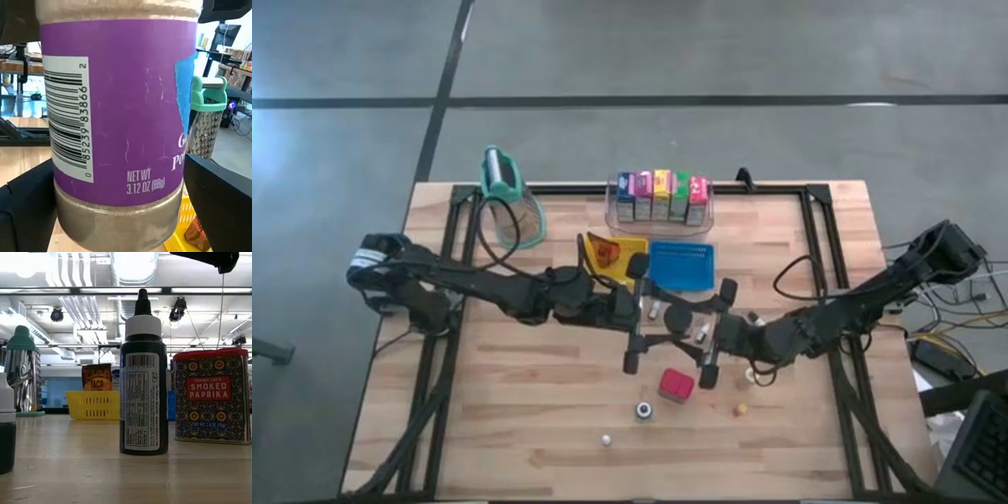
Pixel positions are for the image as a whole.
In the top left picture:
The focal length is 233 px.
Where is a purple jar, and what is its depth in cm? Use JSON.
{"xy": [120, 107], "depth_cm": 6.0}
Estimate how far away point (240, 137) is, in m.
3.255
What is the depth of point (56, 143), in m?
0.073
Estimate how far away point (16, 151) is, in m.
0.567
